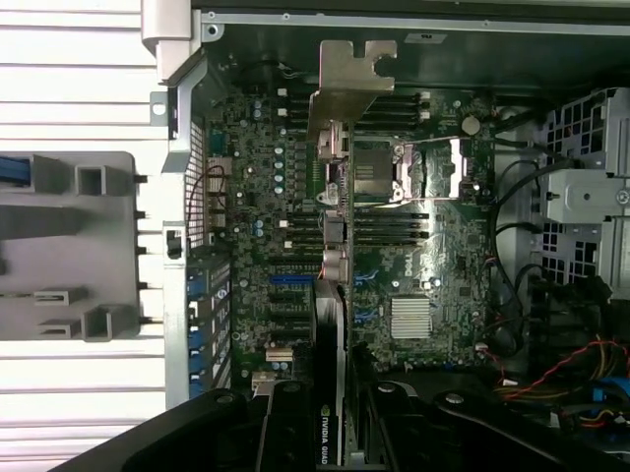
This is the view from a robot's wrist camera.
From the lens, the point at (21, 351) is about 17.1 inches away.
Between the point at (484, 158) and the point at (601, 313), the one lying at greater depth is the point at (484, 158).
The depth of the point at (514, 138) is 17.1 inches.
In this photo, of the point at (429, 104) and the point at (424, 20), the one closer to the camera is the point at (424, 20).
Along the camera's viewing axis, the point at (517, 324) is 16.1 inches out.
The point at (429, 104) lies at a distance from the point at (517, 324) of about 9.8 inches.
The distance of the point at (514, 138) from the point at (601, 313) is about 8.1 inches.
